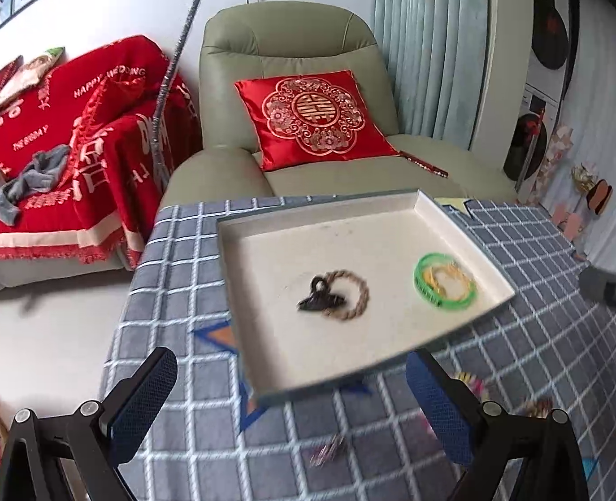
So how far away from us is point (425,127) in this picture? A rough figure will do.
Measured from the camera, point (425,127) is 1015 mm away.

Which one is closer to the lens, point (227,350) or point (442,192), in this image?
Of point (442,192) and point (227,350), the one nearer the lens is point (227,350).

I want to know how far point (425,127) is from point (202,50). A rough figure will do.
The distance from point (425,127) to point (202,50) is 936 mm.

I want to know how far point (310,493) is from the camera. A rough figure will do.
Point (310,493) lies at roughly 135 mm from the camera.

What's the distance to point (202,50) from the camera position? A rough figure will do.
The depth of point (202,50) is 782 mm.

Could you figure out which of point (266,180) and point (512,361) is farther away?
Of point (266,180) and point (512,361), the one with the larger depth is point (266,180).

